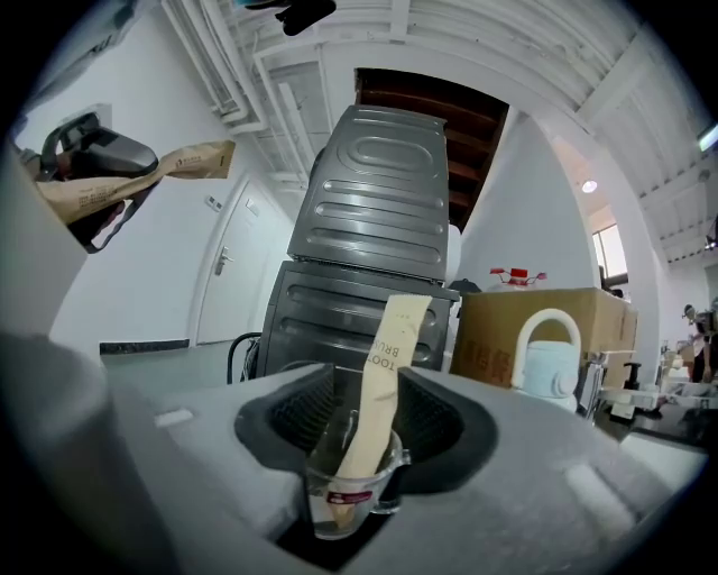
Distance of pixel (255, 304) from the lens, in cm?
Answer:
231.6
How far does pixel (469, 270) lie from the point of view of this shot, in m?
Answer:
1.625
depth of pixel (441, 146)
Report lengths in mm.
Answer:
546
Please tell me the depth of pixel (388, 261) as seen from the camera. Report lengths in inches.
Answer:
18.5
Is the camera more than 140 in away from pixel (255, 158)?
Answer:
no
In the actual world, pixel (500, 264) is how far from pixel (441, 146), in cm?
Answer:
108.3
